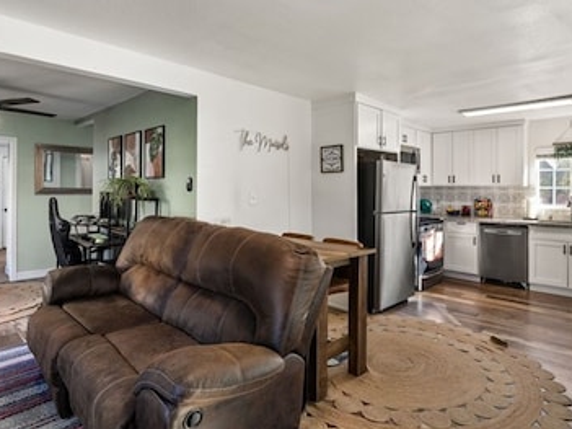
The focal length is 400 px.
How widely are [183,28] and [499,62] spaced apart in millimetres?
2479

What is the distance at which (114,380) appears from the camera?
176 cm

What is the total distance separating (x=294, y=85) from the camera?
3916 mm

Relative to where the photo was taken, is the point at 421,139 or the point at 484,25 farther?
the point at 421,139

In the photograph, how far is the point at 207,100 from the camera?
3.57 m

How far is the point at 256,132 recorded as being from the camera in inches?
160

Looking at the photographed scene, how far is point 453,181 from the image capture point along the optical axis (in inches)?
236

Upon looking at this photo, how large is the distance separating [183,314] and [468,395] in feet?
6.00

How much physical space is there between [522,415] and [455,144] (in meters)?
4.44

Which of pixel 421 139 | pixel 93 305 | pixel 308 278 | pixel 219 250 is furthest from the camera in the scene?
pixel 421 139

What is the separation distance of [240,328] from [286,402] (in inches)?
15.4

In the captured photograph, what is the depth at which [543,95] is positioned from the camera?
13.5ft

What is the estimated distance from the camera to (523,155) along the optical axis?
5398 mm

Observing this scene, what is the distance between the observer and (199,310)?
7.44ft

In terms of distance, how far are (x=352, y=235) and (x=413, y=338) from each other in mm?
1216

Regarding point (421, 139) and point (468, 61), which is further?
point (421, 139)

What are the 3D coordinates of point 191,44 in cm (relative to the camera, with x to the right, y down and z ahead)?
(-70, -126, 282)

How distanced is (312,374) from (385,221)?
2189 mm

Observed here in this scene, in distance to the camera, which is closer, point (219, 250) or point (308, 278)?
point (308, 278)

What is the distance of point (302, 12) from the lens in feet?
7.32

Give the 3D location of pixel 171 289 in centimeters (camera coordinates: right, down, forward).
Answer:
(-72, 46, 257)

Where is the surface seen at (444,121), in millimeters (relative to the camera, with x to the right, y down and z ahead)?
(2310, -1375, 5624)

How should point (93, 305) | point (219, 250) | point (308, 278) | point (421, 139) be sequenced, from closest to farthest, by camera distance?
1. point (308, 278)
2. point (219, 250)
3. point (93, 305)
4. point (421, 139)
